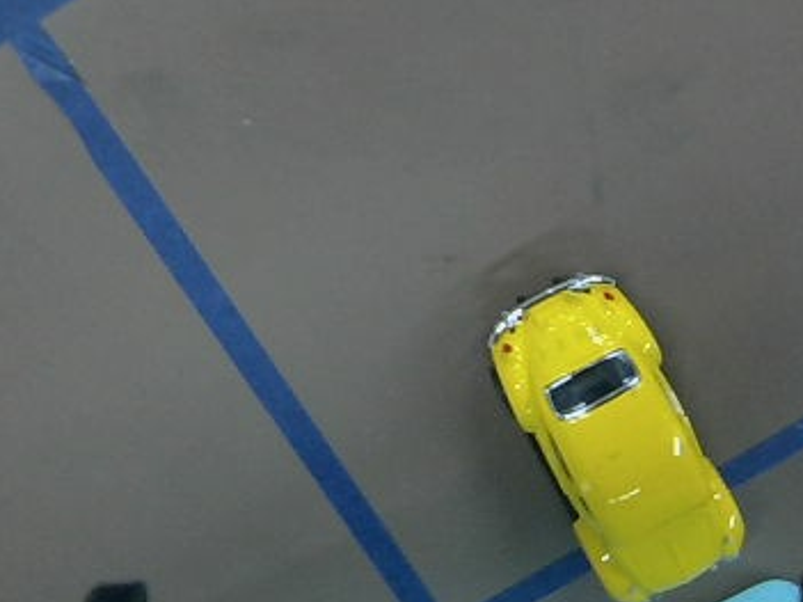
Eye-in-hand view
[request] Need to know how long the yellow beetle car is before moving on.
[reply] 9.5 centimetres
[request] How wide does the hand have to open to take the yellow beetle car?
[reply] 4.0 centimetres
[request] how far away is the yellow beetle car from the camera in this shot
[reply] 29.7 centimetres
